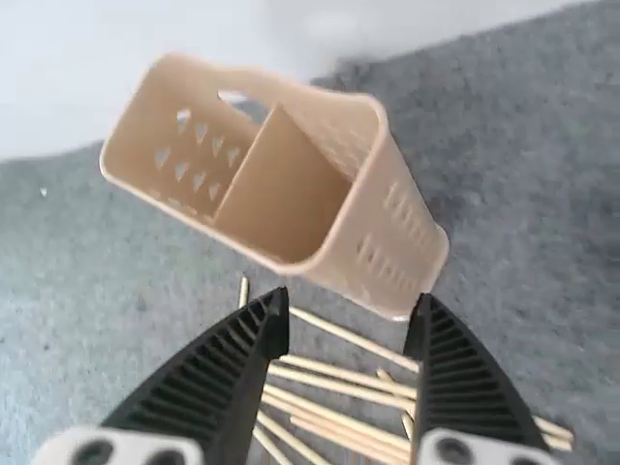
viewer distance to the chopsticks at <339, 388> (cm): 29.8
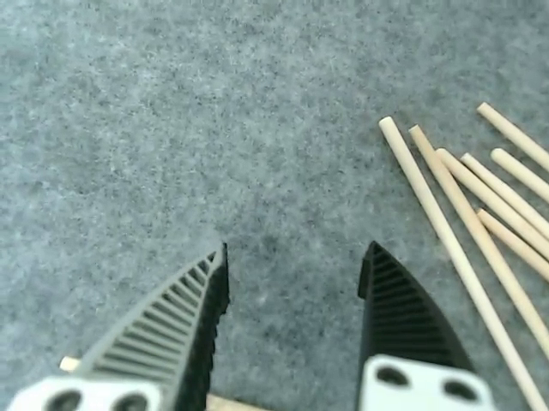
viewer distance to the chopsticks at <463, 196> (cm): 16.2
